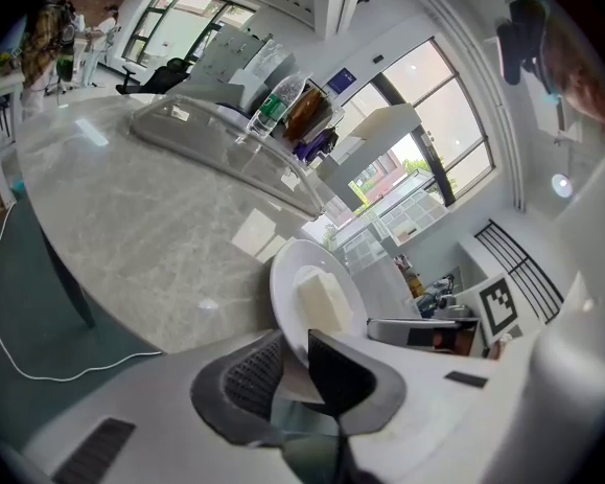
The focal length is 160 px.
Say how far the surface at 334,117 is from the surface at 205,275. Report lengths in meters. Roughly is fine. I get 3.1 m.
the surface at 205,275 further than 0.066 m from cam Yes.
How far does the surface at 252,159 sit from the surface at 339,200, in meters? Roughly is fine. The distance is about 0.5 m.
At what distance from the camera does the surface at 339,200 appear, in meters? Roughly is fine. I'd say 0.6 m.
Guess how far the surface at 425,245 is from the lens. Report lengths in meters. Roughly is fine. Roughly 3.7 m.
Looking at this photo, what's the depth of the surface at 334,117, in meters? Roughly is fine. That's 2.2 m.
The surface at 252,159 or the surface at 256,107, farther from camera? I'd go with the surface at 256,107.
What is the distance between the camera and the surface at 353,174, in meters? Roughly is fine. 1.7 m, roughly.
